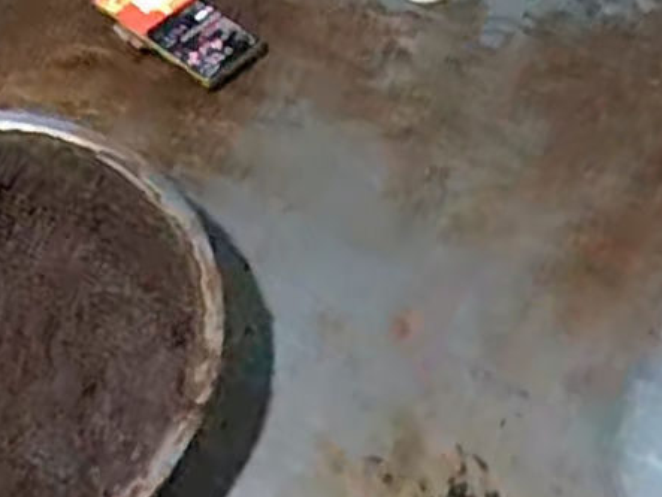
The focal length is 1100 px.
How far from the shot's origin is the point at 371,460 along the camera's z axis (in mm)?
781

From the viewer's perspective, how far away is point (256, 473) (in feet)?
2.508

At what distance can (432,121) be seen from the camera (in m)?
0.968

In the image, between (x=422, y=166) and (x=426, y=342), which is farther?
(x=422, y=166)

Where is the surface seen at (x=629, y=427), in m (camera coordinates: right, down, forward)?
(0.209, 0.125, 0.801)

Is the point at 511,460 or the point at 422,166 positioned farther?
the point at 422,166

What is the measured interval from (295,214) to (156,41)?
22.8 centimetres

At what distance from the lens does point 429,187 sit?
927 millimetres

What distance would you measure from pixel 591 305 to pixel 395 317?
0.153 meters

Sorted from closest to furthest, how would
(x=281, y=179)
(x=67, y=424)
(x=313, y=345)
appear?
(x=67, y=424)
(x=313, y=345)
(x=281, y=179)

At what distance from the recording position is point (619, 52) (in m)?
1.016

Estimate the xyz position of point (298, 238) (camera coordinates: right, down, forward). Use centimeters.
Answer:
(-2.6, -0.9, 88.1)

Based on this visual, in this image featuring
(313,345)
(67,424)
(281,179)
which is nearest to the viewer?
(67,424)

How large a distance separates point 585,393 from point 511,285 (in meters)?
0.099

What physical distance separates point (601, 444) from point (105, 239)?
0.374 meters

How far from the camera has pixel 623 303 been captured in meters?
0.860

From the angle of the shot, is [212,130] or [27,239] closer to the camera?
[27,239]

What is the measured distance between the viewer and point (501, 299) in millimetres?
854

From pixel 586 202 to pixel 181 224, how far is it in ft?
1.157

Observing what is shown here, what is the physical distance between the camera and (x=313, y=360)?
0.806m

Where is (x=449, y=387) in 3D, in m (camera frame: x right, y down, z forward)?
(0.084, 0.099, 0.807)

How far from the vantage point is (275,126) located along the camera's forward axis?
37.49 inches

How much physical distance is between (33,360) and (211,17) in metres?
0.392
